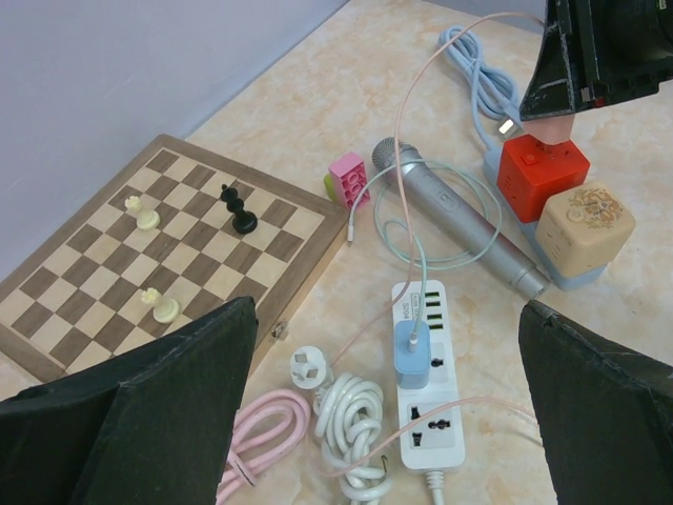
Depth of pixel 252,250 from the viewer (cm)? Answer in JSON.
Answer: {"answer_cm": 47.2}
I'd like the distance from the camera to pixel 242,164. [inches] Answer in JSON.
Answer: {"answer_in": 21.3}
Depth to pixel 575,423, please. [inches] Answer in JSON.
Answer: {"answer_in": 3.9}
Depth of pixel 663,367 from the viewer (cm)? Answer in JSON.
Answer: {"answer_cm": 8.3}
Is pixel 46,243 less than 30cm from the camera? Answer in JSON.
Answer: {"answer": false}
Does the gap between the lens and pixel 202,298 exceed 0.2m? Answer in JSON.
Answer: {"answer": true}
